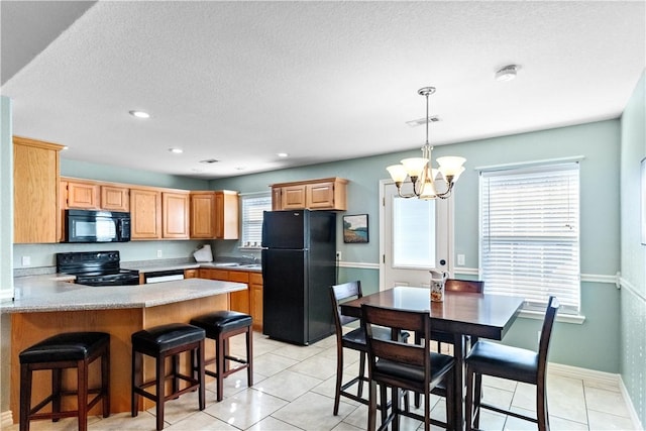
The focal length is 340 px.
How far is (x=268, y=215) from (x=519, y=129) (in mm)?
3067

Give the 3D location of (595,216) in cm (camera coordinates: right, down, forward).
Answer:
(256, 1, 322)

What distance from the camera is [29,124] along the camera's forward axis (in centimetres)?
317

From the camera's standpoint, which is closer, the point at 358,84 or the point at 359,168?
the point at 358,84

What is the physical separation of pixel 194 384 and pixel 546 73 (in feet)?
11.4

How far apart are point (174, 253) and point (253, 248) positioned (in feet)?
4.75

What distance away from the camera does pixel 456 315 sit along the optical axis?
2129 millimetres

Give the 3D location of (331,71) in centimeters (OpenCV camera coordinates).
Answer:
(6, -93, 221)

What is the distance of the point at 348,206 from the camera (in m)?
4.82

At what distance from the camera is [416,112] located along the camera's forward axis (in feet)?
9.76

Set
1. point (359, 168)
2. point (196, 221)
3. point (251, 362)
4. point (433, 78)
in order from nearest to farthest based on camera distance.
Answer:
point (433, 78) < point (251, 362) < point (359, 168) < point (196, 221)

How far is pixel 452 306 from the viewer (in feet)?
7.91

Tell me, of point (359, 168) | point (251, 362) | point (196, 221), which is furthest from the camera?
point (196, 221)

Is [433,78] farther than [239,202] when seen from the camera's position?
No

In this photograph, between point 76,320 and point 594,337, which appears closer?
point 76,320

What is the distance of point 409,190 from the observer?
4.32 m

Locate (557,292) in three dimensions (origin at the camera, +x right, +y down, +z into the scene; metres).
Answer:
(2.32, 0.76, 3.39)

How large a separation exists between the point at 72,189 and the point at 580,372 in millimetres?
6113

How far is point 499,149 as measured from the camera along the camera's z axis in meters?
3.73

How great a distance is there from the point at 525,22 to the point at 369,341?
1.91 metres

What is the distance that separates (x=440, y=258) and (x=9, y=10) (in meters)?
4.05

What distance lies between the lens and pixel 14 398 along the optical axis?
2529 millimetres

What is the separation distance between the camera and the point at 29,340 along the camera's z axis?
2570mm
